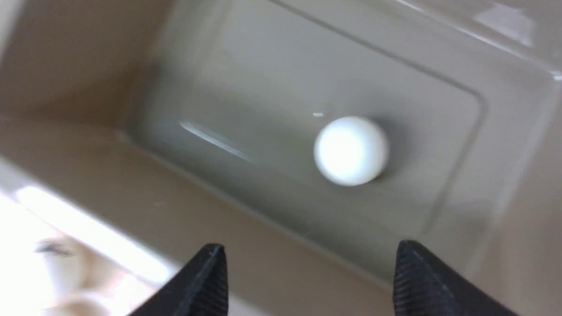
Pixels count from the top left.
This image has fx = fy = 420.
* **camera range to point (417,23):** 25.9 centimeters
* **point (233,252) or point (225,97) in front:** Point (233,252)
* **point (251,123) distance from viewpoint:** 27.6 centimeters
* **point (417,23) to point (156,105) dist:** 17.5 centimeters
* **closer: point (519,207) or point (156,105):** Point (519,207)
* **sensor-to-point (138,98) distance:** 29.0 centimeters
